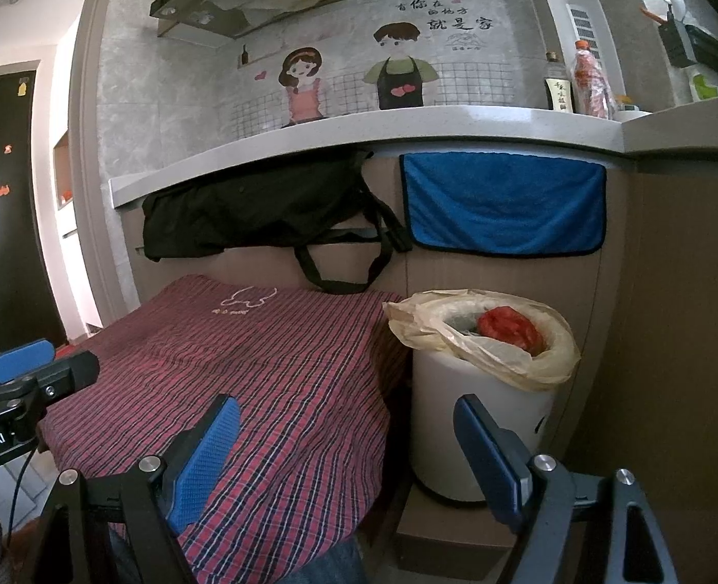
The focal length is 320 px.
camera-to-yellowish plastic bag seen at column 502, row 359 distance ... 0.33 m
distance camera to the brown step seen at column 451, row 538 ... 0.37 m
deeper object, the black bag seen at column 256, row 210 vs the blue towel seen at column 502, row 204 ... the black bag
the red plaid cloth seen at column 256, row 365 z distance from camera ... 0.39 m
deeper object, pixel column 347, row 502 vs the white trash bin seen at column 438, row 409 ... the white trash bin seen at column 438, row 409
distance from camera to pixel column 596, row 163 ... 0.39 m
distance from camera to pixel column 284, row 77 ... 1.06 m
